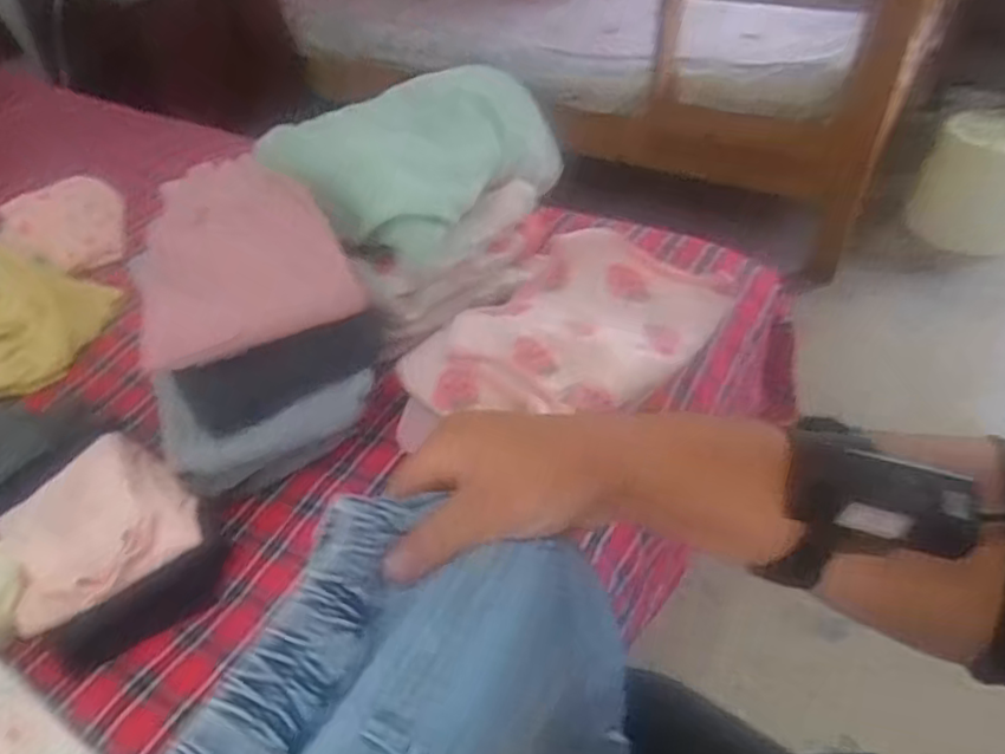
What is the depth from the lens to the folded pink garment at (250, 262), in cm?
70.9
